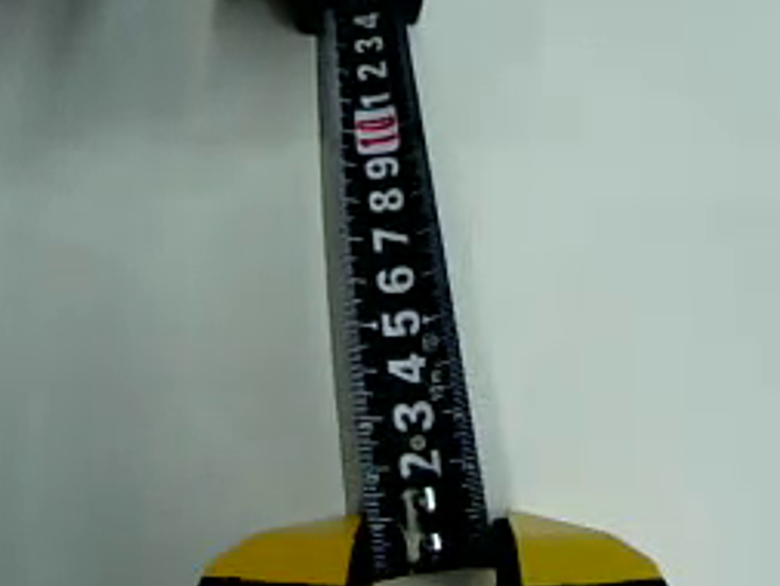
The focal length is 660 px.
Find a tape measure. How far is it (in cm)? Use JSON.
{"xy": [405, 402], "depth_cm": 12.1}
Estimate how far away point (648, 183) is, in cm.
16.4
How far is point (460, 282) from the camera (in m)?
0.152
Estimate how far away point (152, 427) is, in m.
0.136
